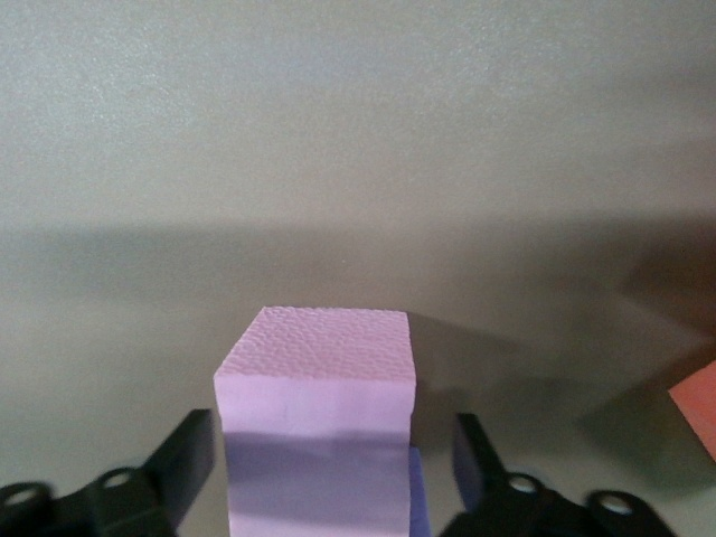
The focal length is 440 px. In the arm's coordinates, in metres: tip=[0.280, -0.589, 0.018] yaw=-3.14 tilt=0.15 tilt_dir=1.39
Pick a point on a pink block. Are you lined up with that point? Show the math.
Pink block: at (314, 386)
Going straight down, the gripper lands at: (334, 437)
Gap right in the image ≈ -0.001 m
Gap up in the image ≈ 0.039 m
Image right, in the arm's axes = (cos(yaw), sin(yaw)) = (cos(-3.14), sin(-3.14)) = (-1.000, -0.002)
Image up, in the arm's axes = (-sin(yaw), cos(yaw)) = (0.002, -1.000)
Move = gap right × image right + gap up × image up = -0.001 × (-1.000, -0.002) + 0.039 × (0.002, -1.000) = (0.001, -0.039) m
Target = tip + move = (0.280, -0.589) + (0.001, -0.039) = (0.281, -0.628) m
Length of the move = √(0.001² + (-0.039)²) = 0.039 m
Lined up (within 0.02 m)? 0.039 ≥ 0.02, so no
